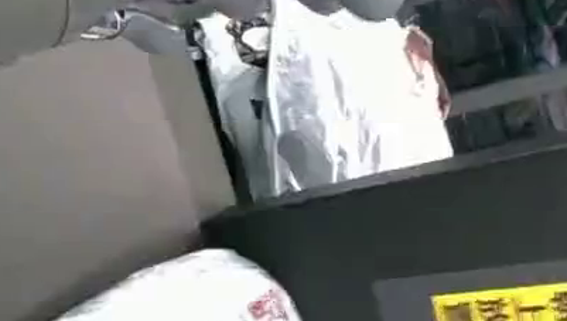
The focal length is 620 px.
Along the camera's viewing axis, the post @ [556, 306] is 29.5 cm out.
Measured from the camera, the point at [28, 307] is 25.4 cm away.
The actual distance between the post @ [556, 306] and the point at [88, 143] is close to 23.9 cm.
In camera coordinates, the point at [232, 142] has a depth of 44.6 cm.
